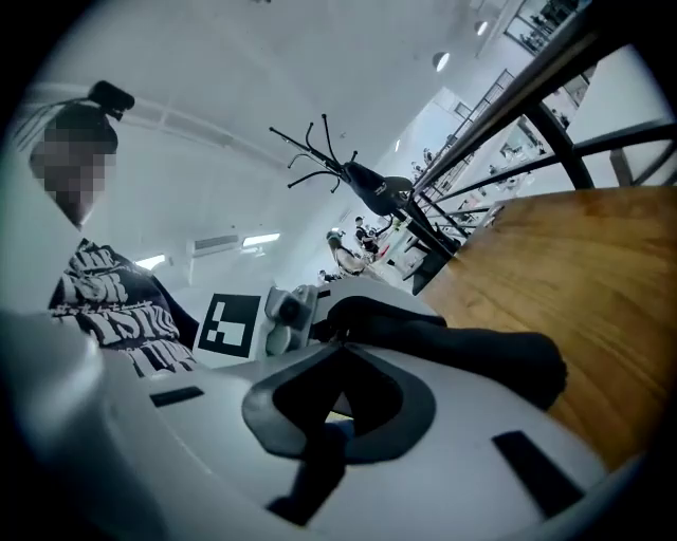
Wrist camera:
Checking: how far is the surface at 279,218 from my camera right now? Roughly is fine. 14 ft
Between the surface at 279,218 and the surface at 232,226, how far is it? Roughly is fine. 5 ft
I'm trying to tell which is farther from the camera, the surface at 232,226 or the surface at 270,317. the surface at 232,226
